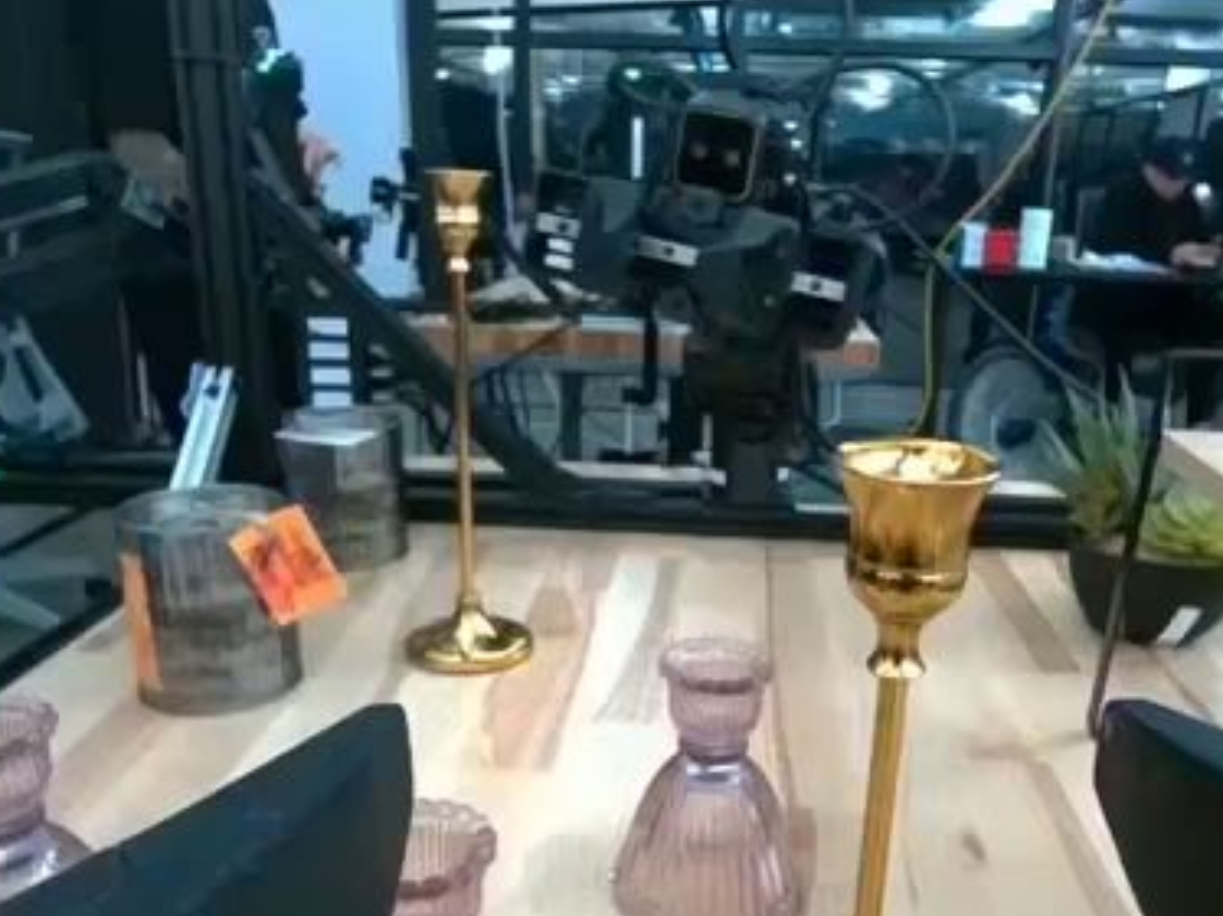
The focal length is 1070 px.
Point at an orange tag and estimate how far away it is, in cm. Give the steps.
Pixel: (289, 564)
Endpoints: (263, 517), (314, 612)
Apparent span = √((314 - 263)² + (612 - 517)²) = 108 px
Actual span ≈ 5.0 cm
Depth = focal length × actual span / apparent span = 1070 × 5.0 / 108 = 49.5 cm
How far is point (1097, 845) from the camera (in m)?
0.415
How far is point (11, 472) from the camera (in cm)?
79.9
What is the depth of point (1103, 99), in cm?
414.1
